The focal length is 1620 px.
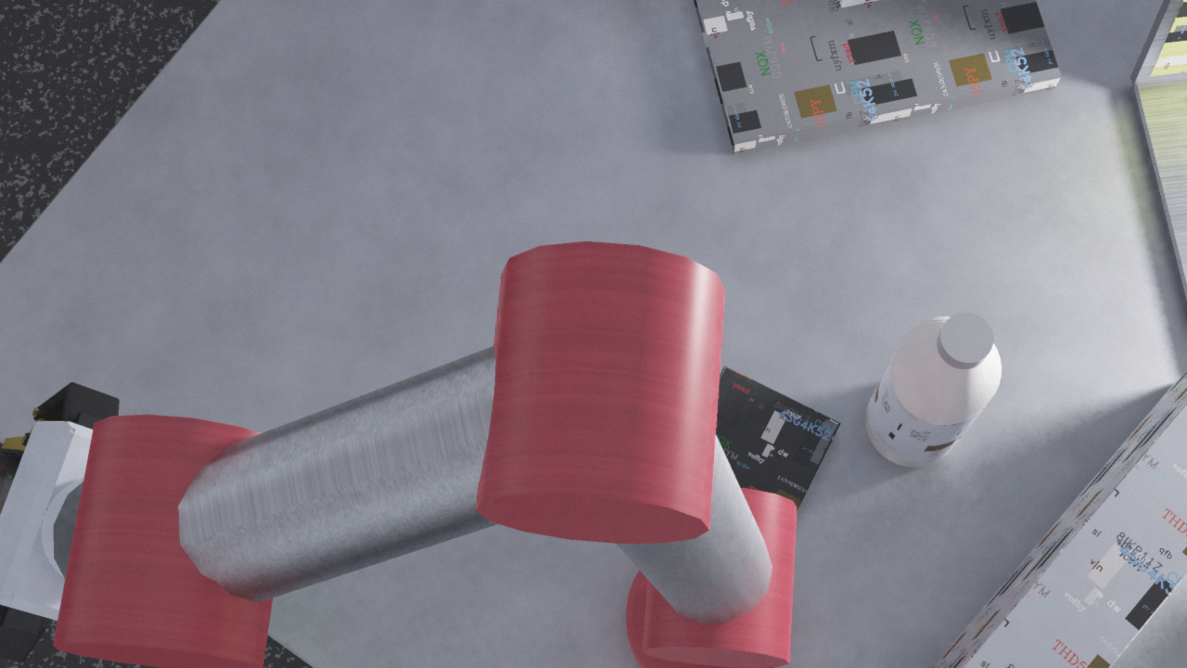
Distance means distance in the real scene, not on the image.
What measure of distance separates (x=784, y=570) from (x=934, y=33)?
469mm

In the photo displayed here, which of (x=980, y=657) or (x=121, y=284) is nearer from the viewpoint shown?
(x=980, y=657)

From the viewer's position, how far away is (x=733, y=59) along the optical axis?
3.806ft

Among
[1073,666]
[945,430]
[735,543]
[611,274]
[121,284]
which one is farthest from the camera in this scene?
[121,284]

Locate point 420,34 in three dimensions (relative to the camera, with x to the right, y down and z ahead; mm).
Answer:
(-127, -220, 1194)

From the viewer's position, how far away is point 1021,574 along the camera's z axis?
3.236 feet

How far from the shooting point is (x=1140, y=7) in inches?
46.83

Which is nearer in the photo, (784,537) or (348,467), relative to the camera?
(348,467)

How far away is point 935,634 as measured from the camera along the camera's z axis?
105.3 centimetres

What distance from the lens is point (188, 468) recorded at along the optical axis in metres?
0.607

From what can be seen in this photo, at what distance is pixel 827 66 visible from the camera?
115.7 centimetres

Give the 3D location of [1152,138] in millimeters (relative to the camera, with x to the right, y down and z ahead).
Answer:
(393, -137, 1144)

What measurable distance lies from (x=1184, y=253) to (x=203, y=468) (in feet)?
2.491

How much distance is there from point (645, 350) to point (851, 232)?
63.4cm

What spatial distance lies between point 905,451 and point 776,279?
15.6 cm

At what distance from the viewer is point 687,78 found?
1.179 metres

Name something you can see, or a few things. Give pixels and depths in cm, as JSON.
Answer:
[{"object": "bottle", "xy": [934, 389], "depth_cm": 95.2}]

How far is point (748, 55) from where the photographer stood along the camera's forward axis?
1161 millimetres
